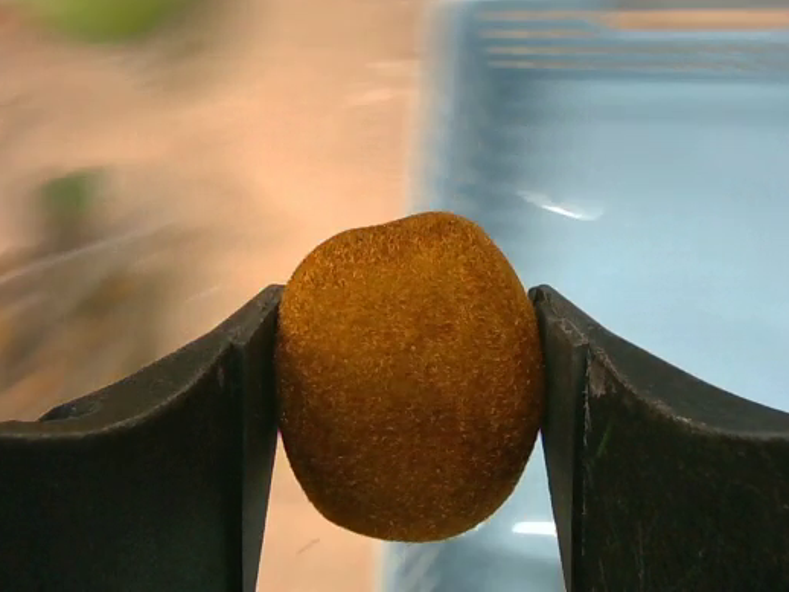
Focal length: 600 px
1. The fuzzy brown fruit less wide than 1.4 inches?
A. Yes
B. No
B
2. the depth at the fuzzy brown fruit?
A. 8.9 inches
B. 2.1 inches
C. 4.3 inches
C
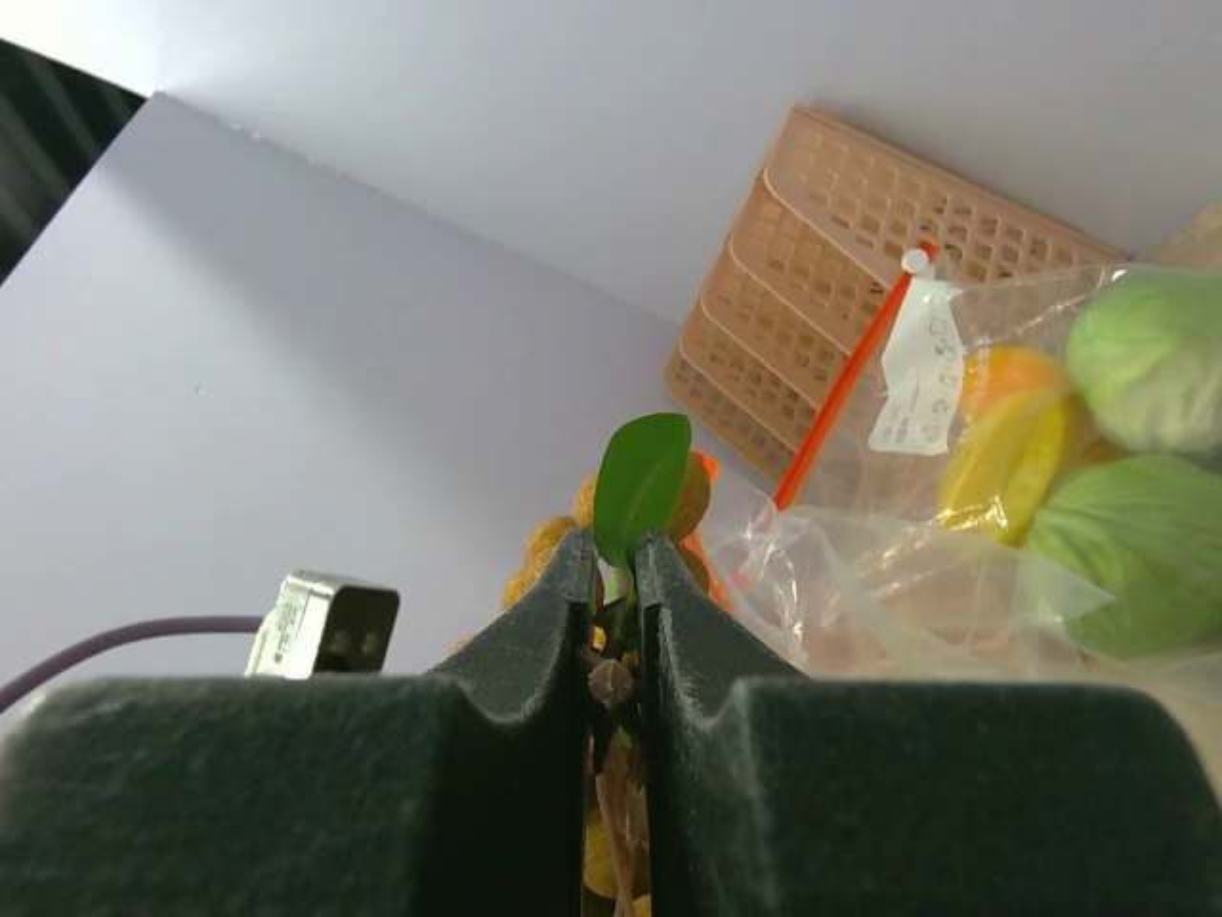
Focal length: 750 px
3. the depth at the green leaf?
A. 1.4 inches
B. 0.7 inches
C. 2.8 inches
D. 5.9 inches
D
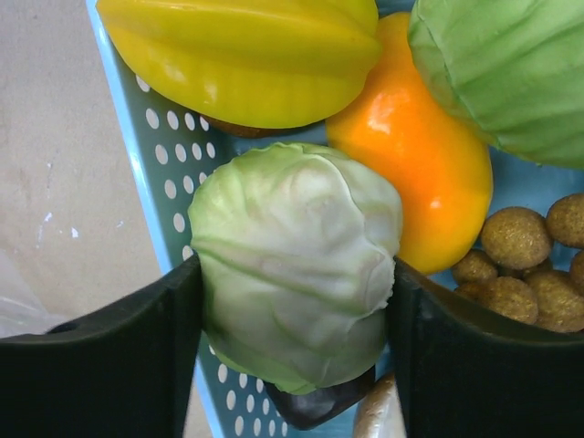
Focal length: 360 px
4. the depth at the light blue tray?
A. 1.4 inches
B. 2.8 inches
C. 5.6 inches
D. 11.0 inches
C
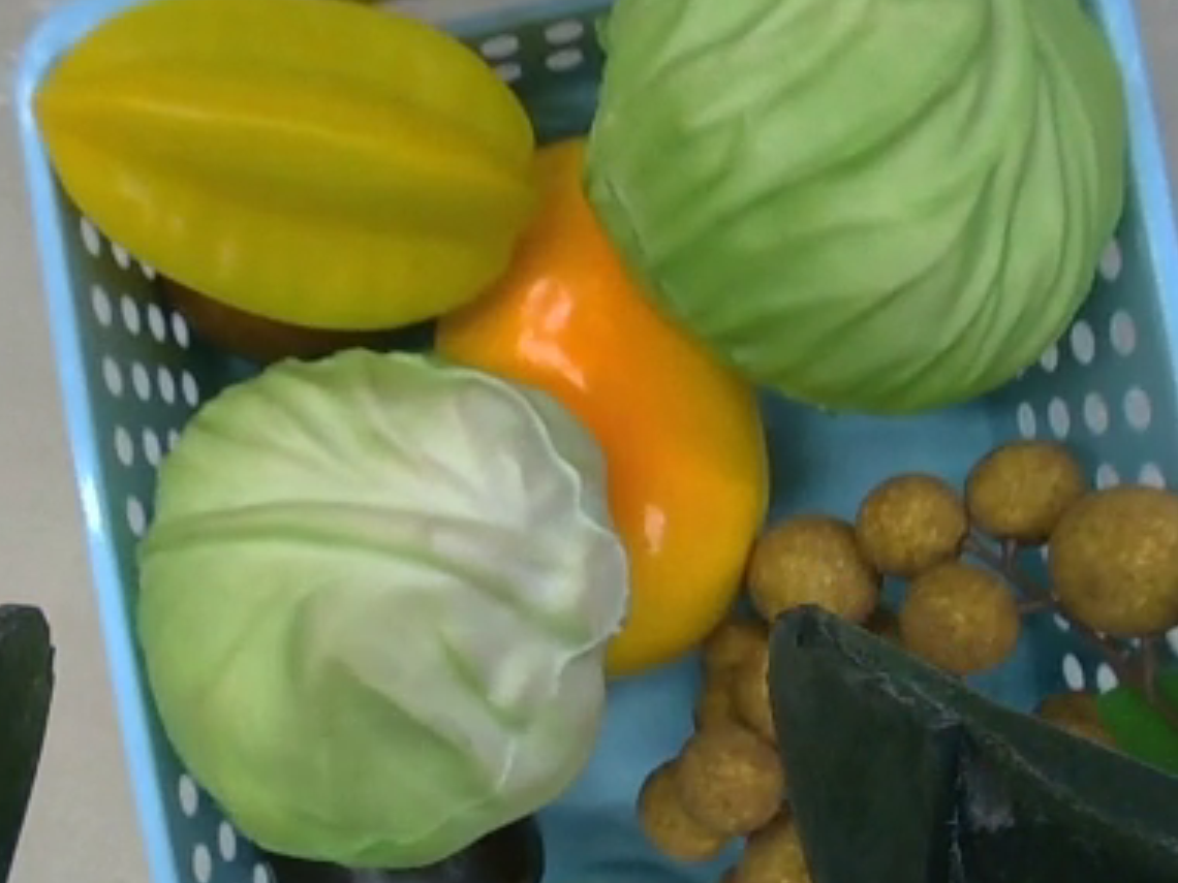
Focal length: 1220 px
5. the depth at the orange fruit?
A. 4.8 inches
B. 20.6 inches
C. 9.9 inches
D. 42.9 inches
C
